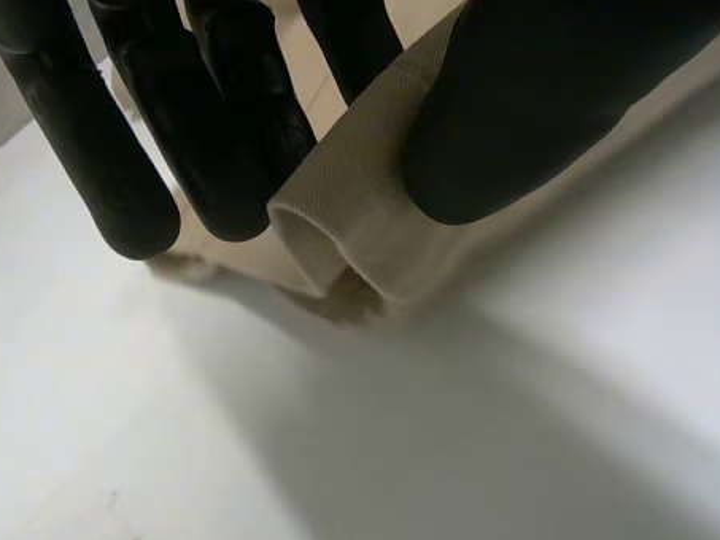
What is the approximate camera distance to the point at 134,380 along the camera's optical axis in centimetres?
26.2

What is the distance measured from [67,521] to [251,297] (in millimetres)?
110

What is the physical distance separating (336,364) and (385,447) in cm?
3.7

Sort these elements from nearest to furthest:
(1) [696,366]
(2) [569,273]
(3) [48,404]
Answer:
(1) [696,366] → (2) [569,273] → (3) [48,404]

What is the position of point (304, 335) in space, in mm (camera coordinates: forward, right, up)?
(234, -21, -24)

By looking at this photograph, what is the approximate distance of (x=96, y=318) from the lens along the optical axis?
30.5 centimetres

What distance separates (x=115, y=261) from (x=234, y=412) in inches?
5.95

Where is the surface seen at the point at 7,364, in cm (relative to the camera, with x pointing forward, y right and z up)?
(31.3, -18.5, -5.0)

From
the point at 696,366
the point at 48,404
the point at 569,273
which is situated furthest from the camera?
the point at 48,404

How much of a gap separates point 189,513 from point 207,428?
31 millimetres

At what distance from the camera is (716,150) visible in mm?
205

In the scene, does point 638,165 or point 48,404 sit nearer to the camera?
point 638,165

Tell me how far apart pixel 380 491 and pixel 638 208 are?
0.119 meters

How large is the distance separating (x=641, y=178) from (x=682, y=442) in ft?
0.294

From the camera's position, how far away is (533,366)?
18.7 cm

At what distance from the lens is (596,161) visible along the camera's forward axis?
223 millimetres

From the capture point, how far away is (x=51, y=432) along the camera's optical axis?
0.863 feet

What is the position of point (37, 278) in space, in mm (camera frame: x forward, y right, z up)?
(360, -194, -5)

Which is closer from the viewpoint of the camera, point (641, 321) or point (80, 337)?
point (641, 321)

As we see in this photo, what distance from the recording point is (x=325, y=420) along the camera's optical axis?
0.207 metres

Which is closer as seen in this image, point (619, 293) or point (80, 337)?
point (619, 293)

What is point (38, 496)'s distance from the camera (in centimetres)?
24.1

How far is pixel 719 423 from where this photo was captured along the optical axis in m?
0.158
